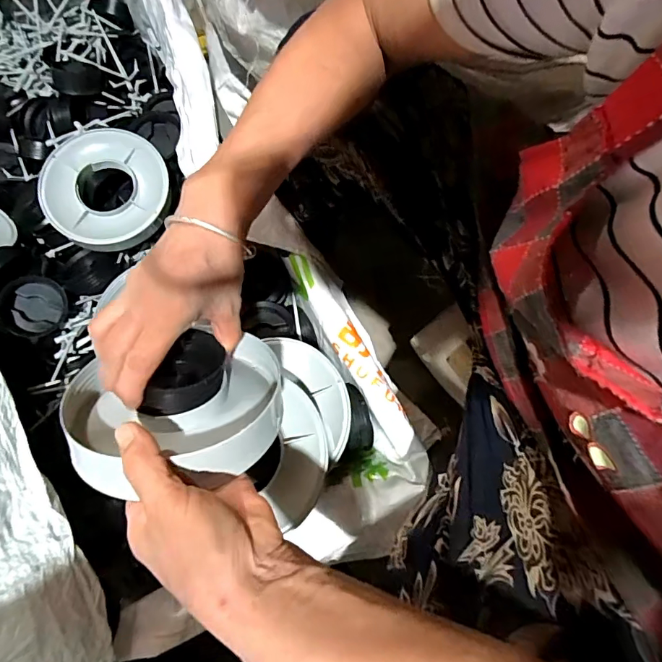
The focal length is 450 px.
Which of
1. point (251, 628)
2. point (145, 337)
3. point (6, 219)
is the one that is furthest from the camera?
point (6, 219)

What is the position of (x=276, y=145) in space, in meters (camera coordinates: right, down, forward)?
(-0.040, -0.130, 0.293)

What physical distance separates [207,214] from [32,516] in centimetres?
31.9

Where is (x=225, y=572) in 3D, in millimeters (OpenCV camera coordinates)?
(-55, 116, 232)

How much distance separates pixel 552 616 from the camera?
1.026ft

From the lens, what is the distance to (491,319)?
377 mm

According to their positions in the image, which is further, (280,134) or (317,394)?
(317,394)

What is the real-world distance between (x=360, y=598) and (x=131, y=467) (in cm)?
13.9

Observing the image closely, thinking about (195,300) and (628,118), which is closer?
(628,118)

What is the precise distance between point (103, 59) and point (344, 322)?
597 millimetres

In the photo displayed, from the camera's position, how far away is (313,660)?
229 mm

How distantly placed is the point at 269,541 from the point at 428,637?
3.48 inches

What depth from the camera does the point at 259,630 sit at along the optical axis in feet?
0.748

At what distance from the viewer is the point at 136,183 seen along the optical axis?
1.721ft

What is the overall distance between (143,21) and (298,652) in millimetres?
879

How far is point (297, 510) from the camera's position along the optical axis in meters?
0.411

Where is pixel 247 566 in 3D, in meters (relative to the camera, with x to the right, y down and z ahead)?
(-0.045, 0.116, 0.239)

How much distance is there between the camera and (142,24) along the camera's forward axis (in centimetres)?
69.3

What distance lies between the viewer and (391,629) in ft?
0.811

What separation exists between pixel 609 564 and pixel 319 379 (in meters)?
0.267

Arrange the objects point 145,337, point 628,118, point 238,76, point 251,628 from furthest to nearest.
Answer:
point 238,76 > point 145,337 > point 251,628 > point 628,118

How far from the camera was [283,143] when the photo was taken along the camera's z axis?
0.965 ft

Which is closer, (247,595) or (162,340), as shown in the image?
(247,595)
